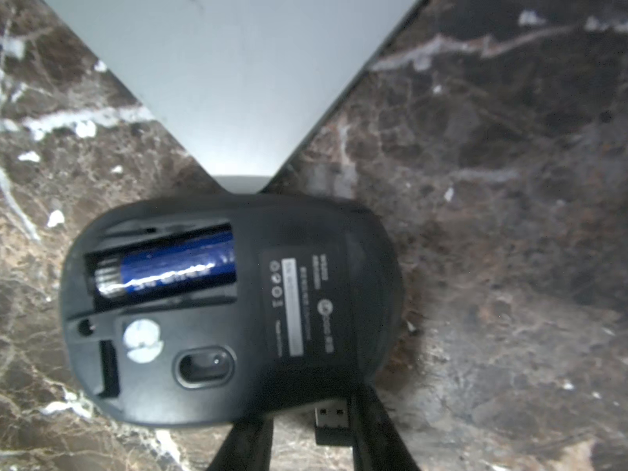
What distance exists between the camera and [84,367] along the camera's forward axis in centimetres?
6.8

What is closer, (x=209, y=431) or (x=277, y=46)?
(x=277, y=46)

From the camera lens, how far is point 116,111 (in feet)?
0.300

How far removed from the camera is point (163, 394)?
66mm

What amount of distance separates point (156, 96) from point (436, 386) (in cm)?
13.0

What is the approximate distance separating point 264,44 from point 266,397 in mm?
92

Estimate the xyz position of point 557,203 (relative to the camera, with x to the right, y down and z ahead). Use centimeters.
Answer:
(7.1, -0.9, 7.8)

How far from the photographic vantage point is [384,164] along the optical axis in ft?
0.271

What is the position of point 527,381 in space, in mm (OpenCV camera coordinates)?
(70, 45, 87)

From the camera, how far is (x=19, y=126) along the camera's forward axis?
0.097 meters

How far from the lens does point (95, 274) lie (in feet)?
0.225

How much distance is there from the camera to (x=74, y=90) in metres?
0.092

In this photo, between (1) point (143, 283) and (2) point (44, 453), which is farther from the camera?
(2) point (44, 453)

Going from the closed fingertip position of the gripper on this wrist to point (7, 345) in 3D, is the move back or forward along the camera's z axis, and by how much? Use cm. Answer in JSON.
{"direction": "forward", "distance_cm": 2.1}

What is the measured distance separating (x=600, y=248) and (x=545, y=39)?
5.7cm

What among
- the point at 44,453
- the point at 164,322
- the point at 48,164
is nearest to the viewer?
the point at 164,322

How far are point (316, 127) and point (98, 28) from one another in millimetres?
76

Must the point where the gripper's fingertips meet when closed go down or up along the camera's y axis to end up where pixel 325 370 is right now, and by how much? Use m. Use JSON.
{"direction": "up", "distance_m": 0.021}

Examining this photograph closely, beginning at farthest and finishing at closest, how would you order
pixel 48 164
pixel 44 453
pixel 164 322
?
1. pixel 44 453
2. pixel 48 164
3. pixel 164 322

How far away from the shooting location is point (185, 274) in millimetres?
68

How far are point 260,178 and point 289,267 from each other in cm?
3.2

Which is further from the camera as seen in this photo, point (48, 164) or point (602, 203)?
point (48, 164)

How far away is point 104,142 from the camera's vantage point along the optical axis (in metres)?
0.094

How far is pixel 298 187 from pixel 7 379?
0.161 meters

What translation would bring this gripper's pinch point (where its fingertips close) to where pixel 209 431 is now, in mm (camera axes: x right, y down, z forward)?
(-43, 23, 13)

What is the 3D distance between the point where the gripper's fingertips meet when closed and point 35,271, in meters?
0.121

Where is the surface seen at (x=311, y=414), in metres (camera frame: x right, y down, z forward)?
(-0.001, 0.064, 0.100)
